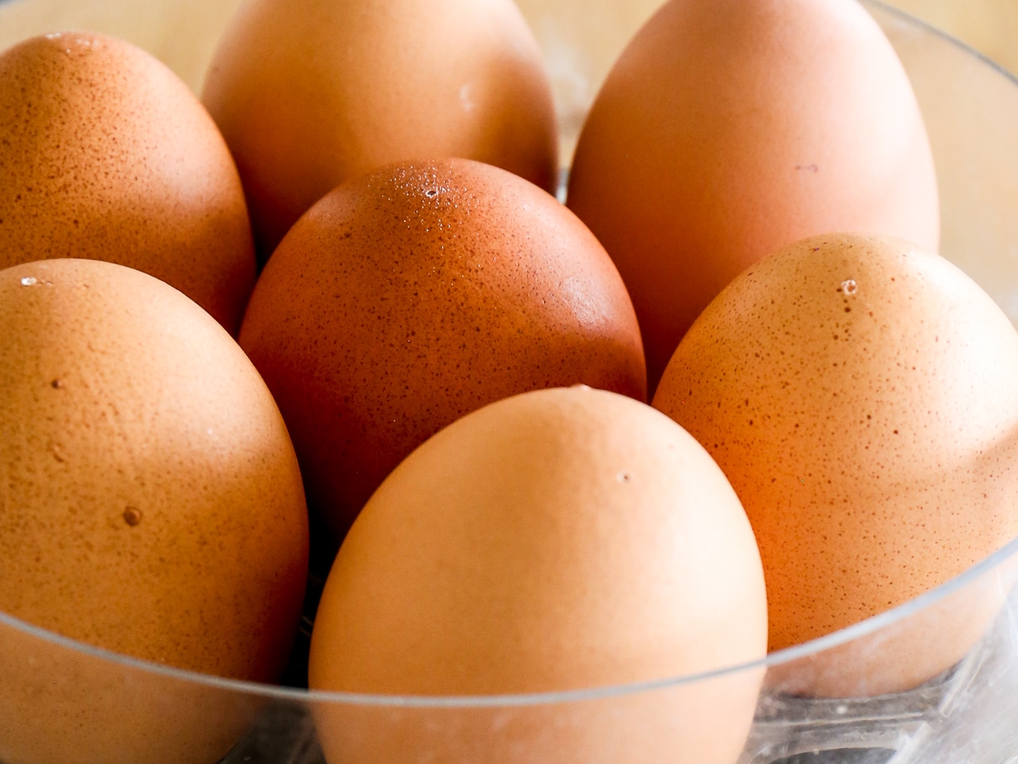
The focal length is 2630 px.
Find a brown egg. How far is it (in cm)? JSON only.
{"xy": [88, 519], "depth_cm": 26.4}
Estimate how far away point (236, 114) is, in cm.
33.5
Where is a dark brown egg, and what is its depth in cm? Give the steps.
Location: (429, 316)
Opposite edges: (266, 381), (602, 250)
Apparent size = sqrt((602 - 266)^2 + (381 - 250)^2) = 361 px
Real size ≈ 4.0 cm
Distance from the camera = focal length * real size / apparent size = 2630 * 4.0 / 361 = 29.1 cm
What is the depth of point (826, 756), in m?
0.278
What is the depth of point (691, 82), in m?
0.317
